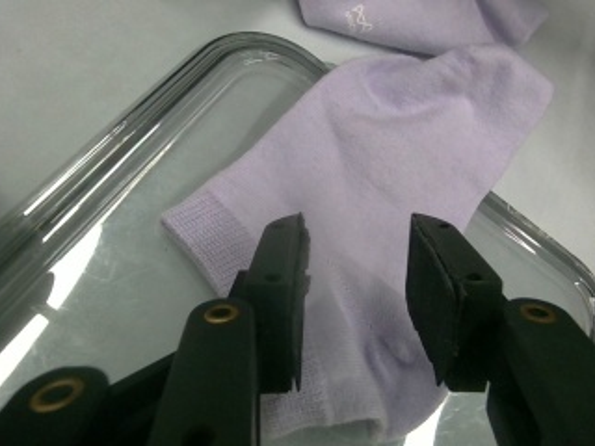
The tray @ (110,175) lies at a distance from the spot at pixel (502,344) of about 11.0 cm.
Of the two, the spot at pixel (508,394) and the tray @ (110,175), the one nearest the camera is the spot at pixel (508,394).
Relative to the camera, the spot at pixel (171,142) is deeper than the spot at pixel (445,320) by 5.6 cm.
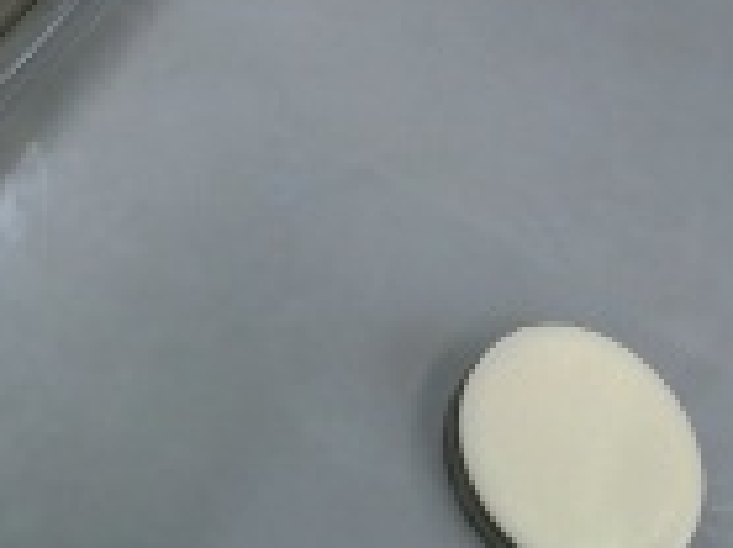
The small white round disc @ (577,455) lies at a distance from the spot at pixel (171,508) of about 5.5 cm.
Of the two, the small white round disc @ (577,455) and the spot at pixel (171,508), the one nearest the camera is the spot at pixel (171,508).
